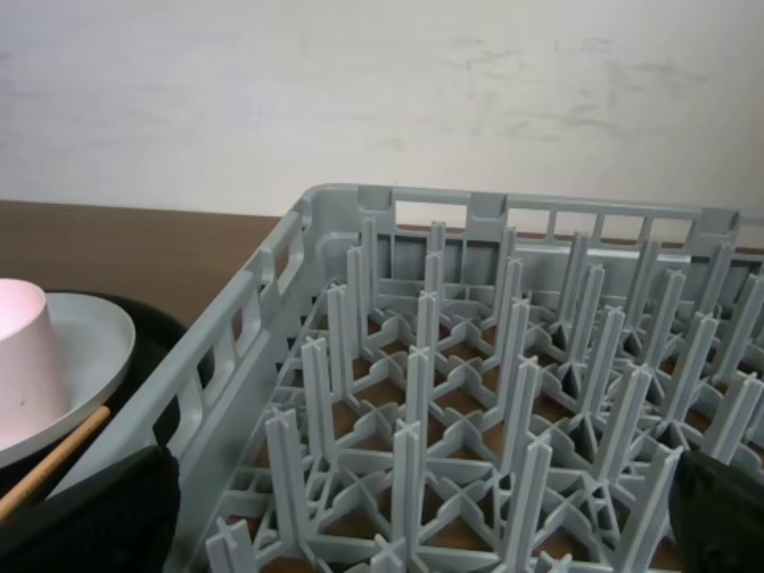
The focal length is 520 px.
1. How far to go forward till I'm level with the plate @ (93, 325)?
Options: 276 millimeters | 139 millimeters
276 millimeters
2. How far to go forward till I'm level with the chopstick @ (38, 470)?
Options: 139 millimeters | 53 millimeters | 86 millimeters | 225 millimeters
139 millimeters
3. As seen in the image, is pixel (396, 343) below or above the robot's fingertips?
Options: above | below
above
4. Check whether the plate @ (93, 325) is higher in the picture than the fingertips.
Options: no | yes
yes
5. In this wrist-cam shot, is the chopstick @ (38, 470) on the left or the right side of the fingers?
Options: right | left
left
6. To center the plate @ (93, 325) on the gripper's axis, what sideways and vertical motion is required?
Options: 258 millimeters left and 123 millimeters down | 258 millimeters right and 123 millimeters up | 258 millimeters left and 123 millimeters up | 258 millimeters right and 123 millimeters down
258 millimeters left and 123 millimeters down
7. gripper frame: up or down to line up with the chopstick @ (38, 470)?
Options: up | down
down
